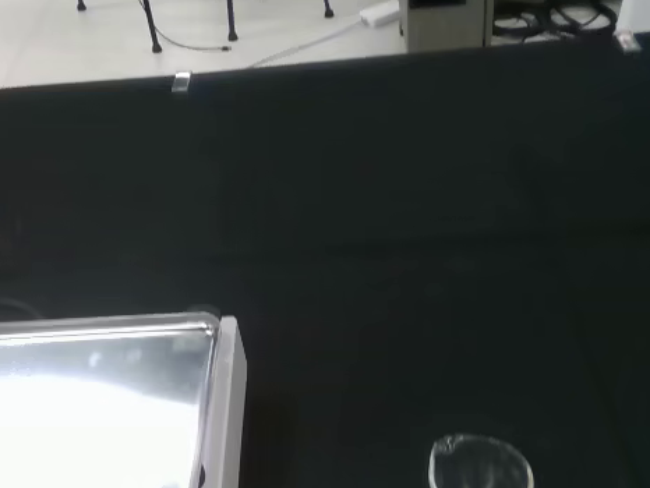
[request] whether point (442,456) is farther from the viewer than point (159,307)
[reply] No
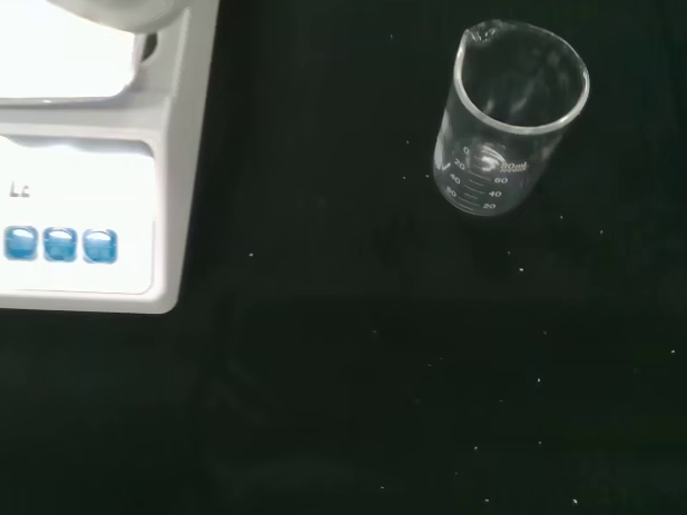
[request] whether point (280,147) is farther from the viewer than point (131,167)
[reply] Yes
